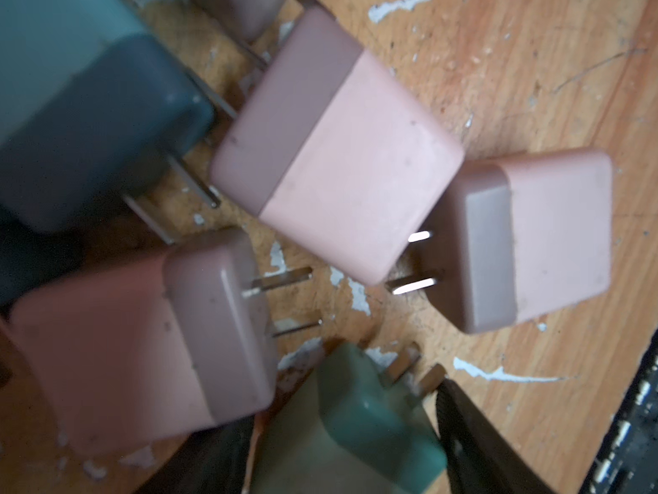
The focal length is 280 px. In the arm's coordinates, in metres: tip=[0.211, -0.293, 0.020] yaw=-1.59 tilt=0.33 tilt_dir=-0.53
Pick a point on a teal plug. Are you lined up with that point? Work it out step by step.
Teal plug: at (372, 415)
Where the gripper would land: (339, 382)
Gap right in the picture ≈ 0.005 m
Gap up in the picture ≈ 0.010 m, ignoring height (the point only appears below the landing spot because of the viewpoint)
Picture right, in the arm's axes = (cos(yaw), sin(yaw)) = (cos(-1.59), sin(-1.59)) = (-0.019, -1.000)
Picture up, in the arm's axes = (-sin(yaw), cos(yaw)) = (1.000, -0.019)
Move = gap right · picture right + gap up · picture up = 0.005 · (-0.019, -1.000) + 0.010 · (1.000, -0.019) = (0.010, -0.005) m
Target = tip + move = (0.211, -0.293) + (0.010, -0.005) = (0.221, -0.298) m
Length of the move = √(0.010² + (-0.005)²) = 0.011 m
Lined up (within 0.02 m)? 0.011 < 0.02, so yes
